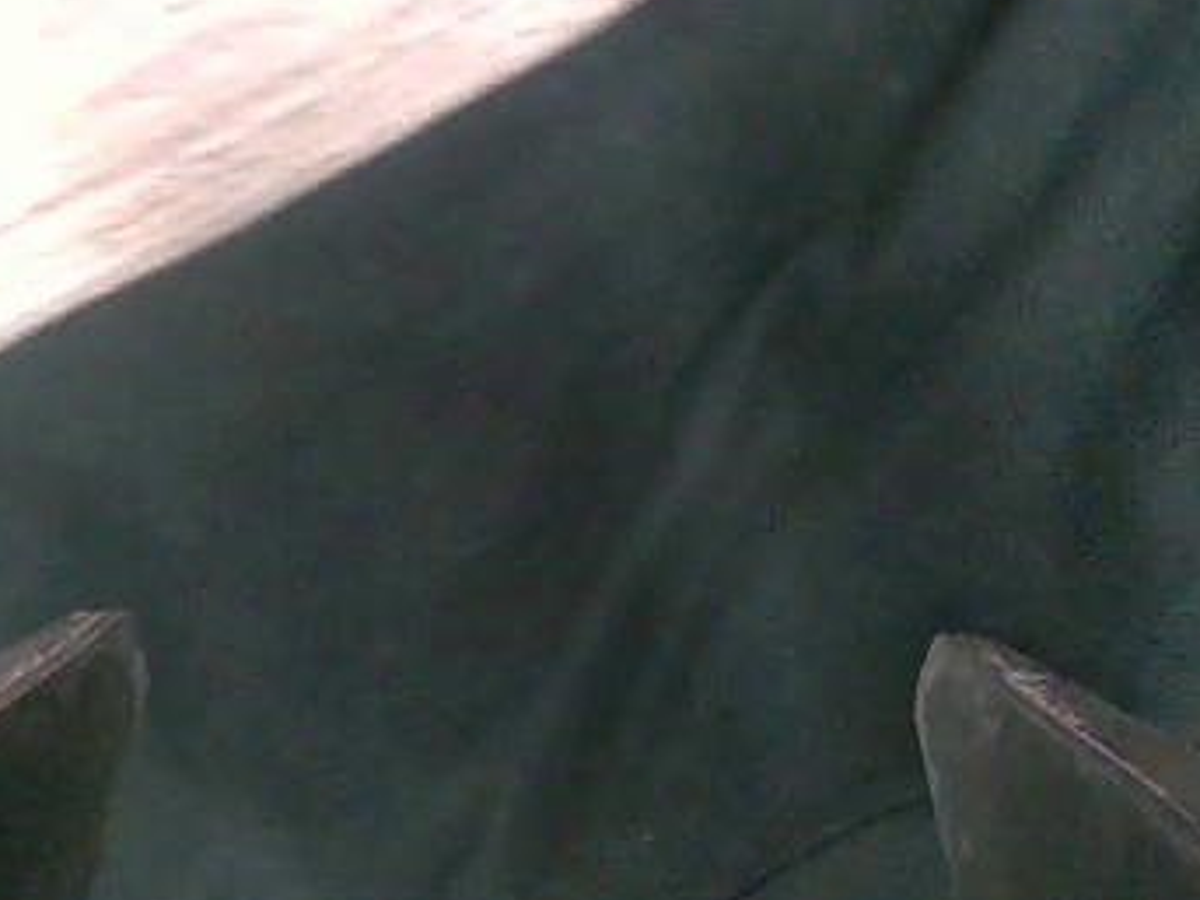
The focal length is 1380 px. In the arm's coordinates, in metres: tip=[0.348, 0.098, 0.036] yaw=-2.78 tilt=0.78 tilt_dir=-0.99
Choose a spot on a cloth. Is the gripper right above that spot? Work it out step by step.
Cloth: at (1096, 250)
Where the gripper would land: (555, 634)
Offset right in the image ≈ 0.060 m
Offset up in the image ≈ 0.046 m
Image right, in the arm's axes = (cos(yaw), sin(yaw)) = (cos(-2.78), sin(-2.78)) = (-0.935, -0.354)
Image up, in the arm's axes = (-sin(yaw), cos(yaw)) = (0.354, -0.935)
Move = offset right × image right + offset up × image up = 0.060 × (-0.935, -0.354) + 0.046 × (0.354, -0.935) = (-0.040, -0.064) m
Goal = tip + move = (0.348, 0.098) + (-0.040, -0.064) = (0.308, 0.034) m
Distance to move = √((-0.040)² + (-0.064)²) = 0.075 m
Lined up (within 0.02 m)? 0.075 ≥ 0.02, so no
